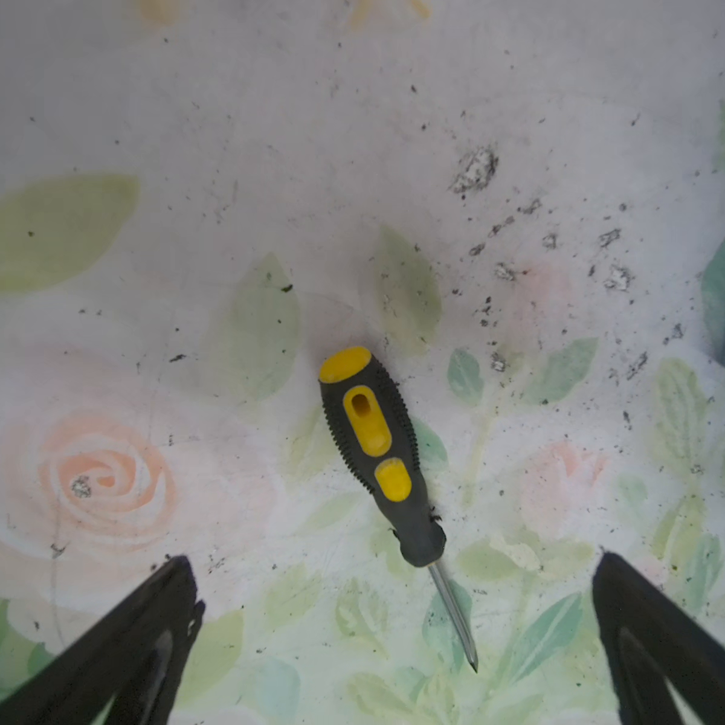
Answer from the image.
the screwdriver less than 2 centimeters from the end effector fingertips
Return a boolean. false
